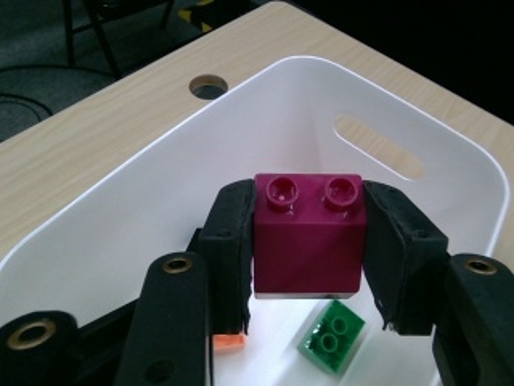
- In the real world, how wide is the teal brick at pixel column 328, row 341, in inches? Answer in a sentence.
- The teal brick at pixel column 328, row 341 measures 1.4 in across.
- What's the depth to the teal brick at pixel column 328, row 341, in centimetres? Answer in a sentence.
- The range from the camera to the teal brick at pixel column 328, row 341 is 27.0 cm.
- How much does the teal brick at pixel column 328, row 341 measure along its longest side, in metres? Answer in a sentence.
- Judging from the image, the teal brick at pixel column 328, row 341 is about 0.050 m long.
